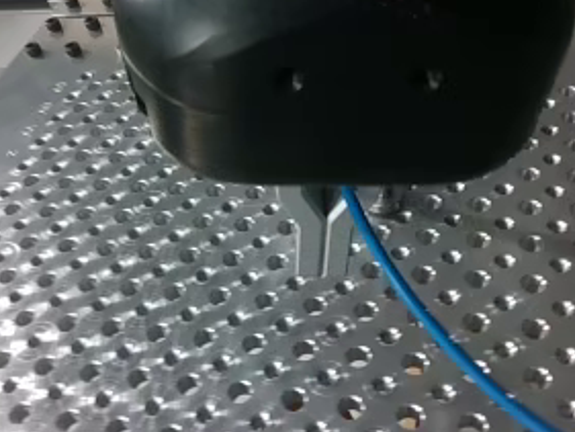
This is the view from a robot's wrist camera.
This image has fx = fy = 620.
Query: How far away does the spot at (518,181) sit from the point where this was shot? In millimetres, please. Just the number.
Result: 274
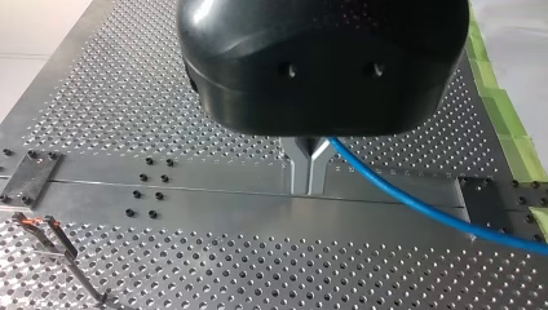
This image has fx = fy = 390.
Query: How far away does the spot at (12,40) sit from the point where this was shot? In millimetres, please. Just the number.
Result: 1765
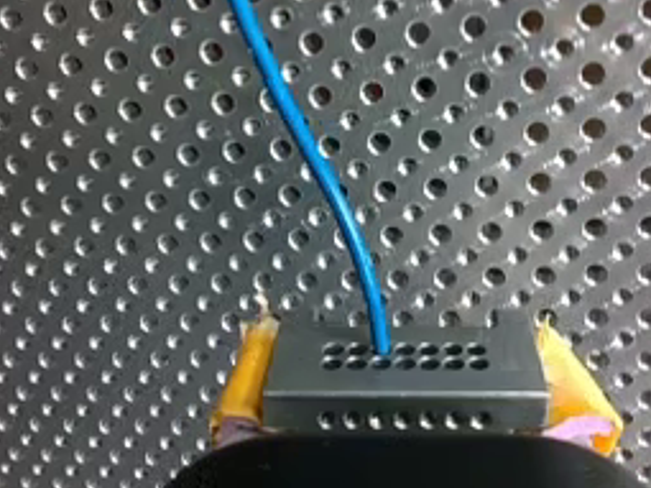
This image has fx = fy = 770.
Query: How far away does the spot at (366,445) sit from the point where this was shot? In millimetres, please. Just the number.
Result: 84
